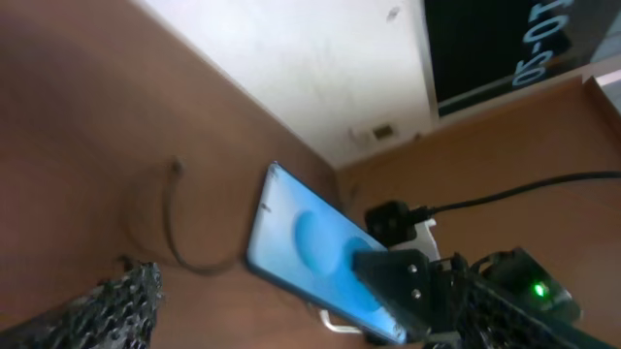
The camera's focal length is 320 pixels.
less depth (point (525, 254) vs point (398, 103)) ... point (525, 254)
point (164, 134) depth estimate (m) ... 0.421
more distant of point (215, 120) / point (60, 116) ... point (215, 120)
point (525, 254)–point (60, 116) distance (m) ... 0.459
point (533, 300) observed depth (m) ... 0.274
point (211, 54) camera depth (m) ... 0.568
